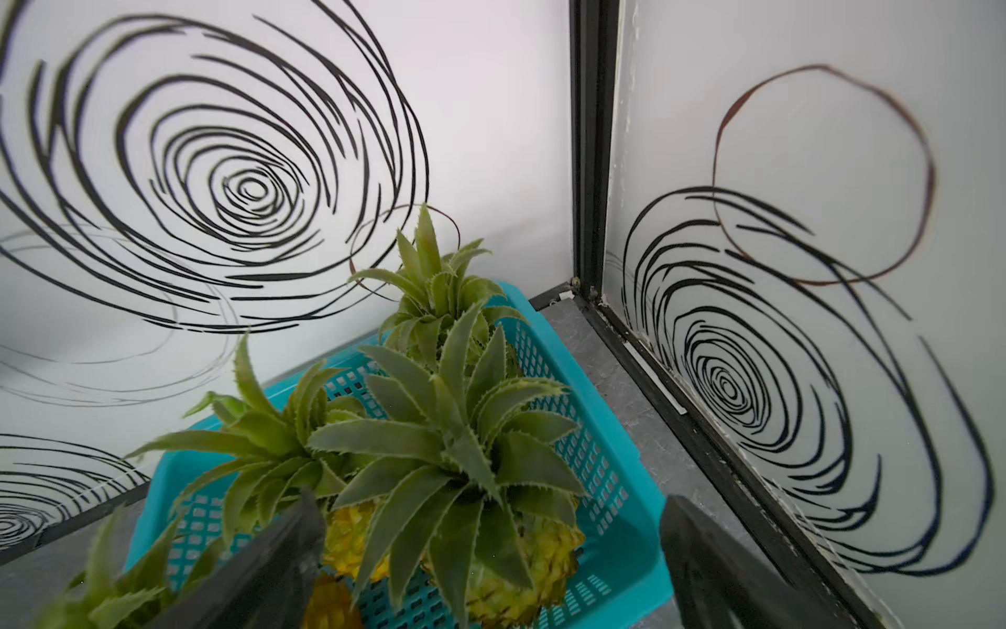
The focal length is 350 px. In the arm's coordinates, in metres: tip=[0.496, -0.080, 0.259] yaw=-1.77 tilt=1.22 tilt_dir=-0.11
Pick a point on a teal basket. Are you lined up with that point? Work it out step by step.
Teal basket: at (620, 584)
Going straight down, the gripper lands at: (528, 558)
Error right in the picture ≈ 0.038 m
Error up in the picture ≈ 0.004 m
Picture right, in the arm's axes = (cos(yaw), sin(yaw)) = (cos(-1.77), sin(-1.77)) = (-0.198, -0.980)
Picture up, in the arm's axes = (-sin(yaw), cos(yaw)) = (0.980, -0.198)
Move = error right × picture right + error up × picture up = 0.038 × (-0.198, -0.980) + 0.004 × (0.980, -0.198) = (-0.004, -0.038) m
Goal = tip + move = (0.496, -0.080) + (-0.004, -0.038) = (0.492, -0.118) m
Length of the move = √((-0.004)² + (-0.038)²) = 0.038 m
Lined up (within 0.02 m)? 0.038 ≥ 0.02, so no
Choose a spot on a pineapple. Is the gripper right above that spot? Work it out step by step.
Pineapple: at (473, 483)
Going straight down, the gripper lands at: (528, 558)
Error right in the picture ≈ -0.017 m
Error up in the picture ≈ 0.019 m
Picture right, in the arm's axes = (cos(yaw), sin(yaw)) = (cos(-1.77), sin(-1.77)) = (-0.198, -0.980)
Picture up, in the arm's axes = (-sin(yaw), cos(yaw)) = (0.980, -0.198)
Move = error right × picture right + error up × picture up = -0.017 × (-0.198, -0.980) + 0.019 × (0.980, -0.198) = (0.022, 0.013) m
Goal = tip + move = (0.496, -0.080) + (0.022, 0.013) = (0.518, -0.067) m
Length of the move = √(0.022² + 0.013²) = 0.026 m
Lined up (within 0.02 m)? 0.026 ≥ 0.02, so no
